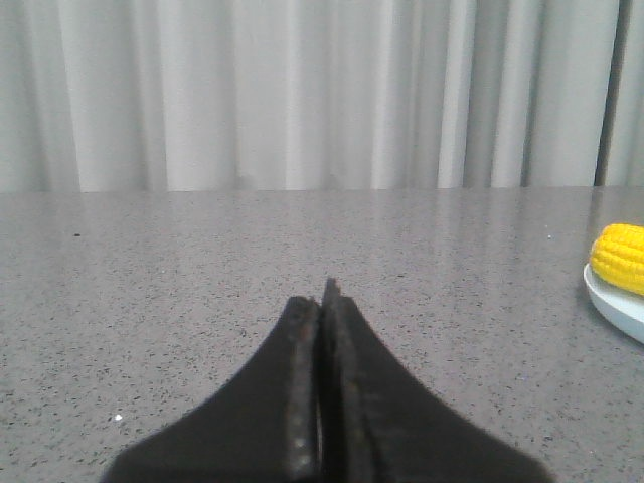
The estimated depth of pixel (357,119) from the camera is 745 mm.
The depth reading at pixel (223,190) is 758 mm.
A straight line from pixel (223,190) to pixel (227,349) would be 466 mm long.
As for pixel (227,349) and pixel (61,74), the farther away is pixel (61,74).
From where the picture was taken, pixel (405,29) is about 702 mm away.
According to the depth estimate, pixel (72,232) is 560 mm from the camera.
